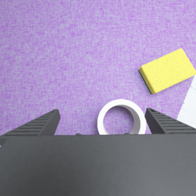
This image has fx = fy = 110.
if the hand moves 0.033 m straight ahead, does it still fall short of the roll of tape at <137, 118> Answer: Yes
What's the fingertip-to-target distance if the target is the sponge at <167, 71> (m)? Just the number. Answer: 0.212
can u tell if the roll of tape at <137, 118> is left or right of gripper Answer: right
